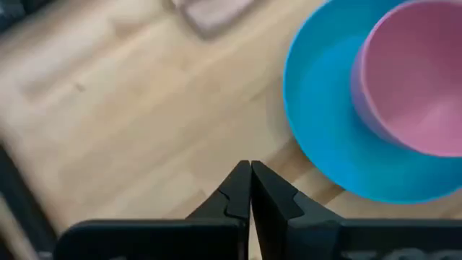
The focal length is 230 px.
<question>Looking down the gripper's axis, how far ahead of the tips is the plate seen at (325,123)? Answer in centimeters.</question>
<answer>17.8</answer>
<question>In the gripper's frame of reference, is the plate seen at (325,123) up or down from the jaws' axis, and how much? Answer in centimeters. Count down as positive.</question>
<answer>3.3</answer>
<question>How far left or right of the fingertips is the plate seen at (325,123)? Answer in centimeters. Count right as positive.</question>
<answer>10.4</answer>
